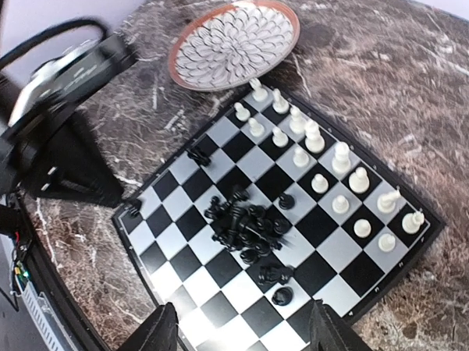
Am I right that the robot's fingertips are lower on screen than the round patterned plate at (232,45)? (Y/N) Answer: Y
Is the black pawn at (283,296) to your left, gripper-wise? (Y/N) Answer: N
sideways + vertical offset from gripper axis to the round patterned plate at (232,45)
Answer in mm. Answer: 17 millimetres left, then 117 millimetres up
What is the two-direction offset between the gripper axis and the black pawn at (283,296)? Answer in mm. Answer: 37 millimetres right, then 104 millimetres down
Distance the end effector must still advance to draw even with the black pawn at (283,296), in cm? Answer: about 10.0 centimetres
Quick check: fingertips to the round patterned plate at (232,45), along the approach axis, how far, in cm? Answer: about 37.6 centimetres
